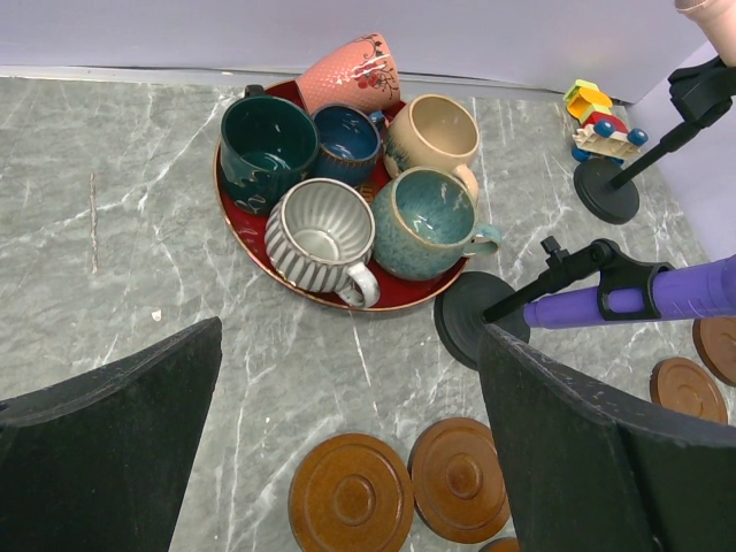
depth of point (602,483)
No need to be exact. Around 0.07 m.
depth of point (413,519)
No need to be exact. Around 0.40 m.
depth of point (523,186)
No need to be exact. Around 0.62 m.
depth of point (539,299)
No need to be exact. Around 0.41 m.
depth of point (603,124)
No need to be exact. Around 0.64 m.
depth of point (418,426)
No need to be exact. Around 0.43 m.
